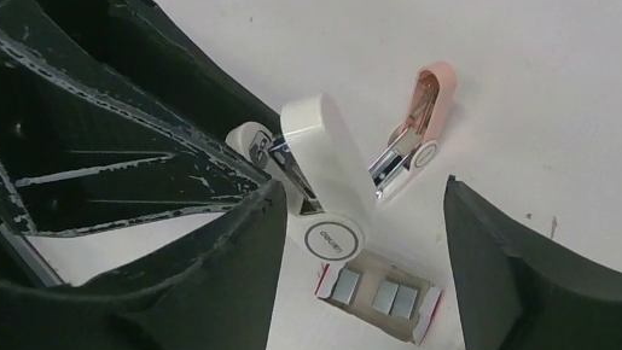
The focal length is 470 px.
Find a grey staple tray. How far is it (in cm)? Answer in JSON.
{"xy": [378, 295], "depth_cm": 30.0}
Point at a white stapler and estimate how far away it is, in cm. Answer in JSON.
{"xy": [324, 167], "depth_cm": 16.4}
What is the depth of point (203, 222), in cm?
36.3
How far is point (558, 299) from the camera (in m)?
0.063
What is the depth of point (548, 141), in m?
0.323
